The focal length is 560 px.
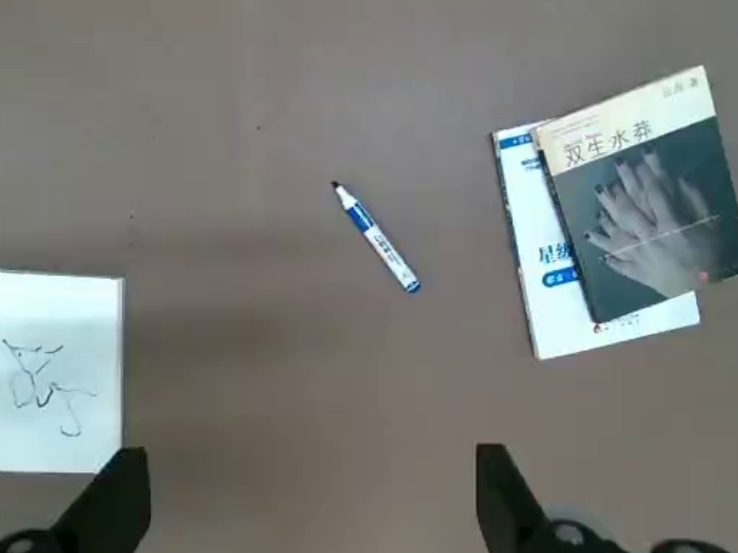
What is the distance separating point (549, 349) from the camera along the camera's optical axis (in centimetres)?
58.8

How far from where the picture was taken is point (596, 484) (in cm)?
62.6

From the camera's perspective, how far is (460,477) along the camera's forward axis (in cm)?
61.5

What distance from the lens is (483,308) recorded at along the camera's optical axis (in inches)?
22.88

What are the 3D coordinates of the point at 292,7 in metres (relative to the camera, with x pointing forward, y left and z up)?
(0.516, 0.073, 0.256)

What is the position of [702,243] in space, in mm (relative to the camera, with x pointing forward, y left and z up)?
(559, -330, 33)

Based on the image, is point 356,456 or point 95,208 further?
point 356,456

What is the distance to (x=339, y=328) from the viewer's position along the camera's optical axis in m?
0.576

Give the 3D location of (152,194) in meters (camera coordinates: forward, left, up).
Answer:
(0.539, 0.214, 0.081)

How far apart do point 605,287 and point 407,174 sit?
22.9 cm

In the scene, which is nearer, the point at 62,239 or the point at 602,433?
the point at 62,239

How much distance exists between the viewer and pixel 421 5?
0.523 metres

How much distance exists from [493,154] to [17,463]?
1.904ft

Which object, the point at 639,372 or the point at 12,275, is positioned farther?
the point at 639,372

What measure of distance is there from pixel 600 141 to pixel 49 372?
1.936ft

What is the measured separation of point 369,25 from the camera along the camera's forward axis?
0.523 metres

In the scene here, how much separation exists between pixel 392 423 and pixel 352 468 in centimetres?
6.7

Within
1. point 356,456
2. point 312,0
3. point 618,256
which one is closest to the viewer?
point 312,0

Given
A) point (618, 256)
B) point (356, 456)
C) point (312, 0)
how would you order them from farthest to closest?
1. point (356, 456)
2. point (618, 256)
3. point (312, 0)

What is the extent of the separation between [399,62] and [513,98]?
0.117 metres

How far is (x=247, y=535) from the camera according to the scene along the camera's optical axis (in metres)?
0.612

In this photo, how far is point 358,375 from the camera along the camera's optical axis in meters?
0.587

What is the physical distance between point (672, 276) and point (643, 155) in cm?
12.6
